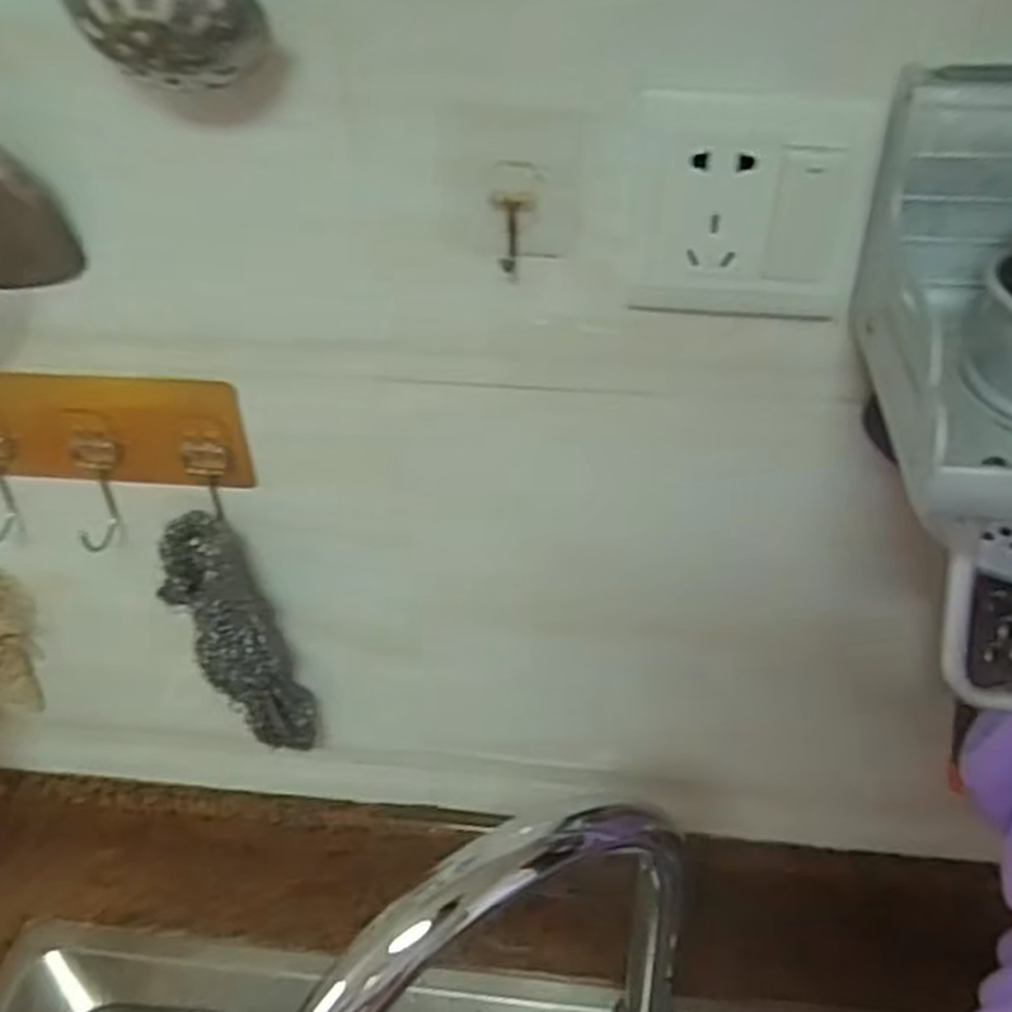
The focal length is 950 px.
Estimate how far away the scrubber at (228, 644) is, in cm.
53.8
